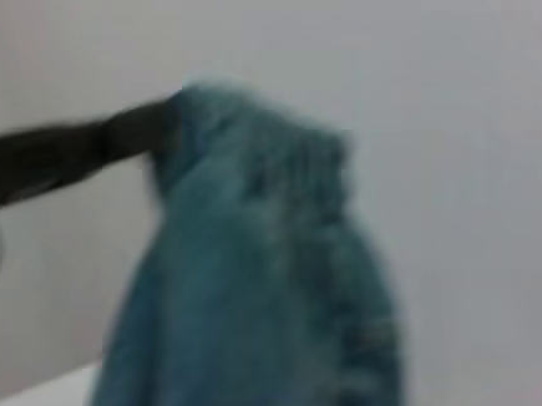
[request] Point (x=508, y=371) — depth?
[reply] That's 18.8 inches.
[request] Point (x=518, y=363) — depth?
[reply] That's 18.4 inches.
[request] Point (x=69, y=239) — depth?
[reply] That's 40.8 inches.
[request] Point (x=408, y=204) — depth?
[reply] That's 19.9 inches.
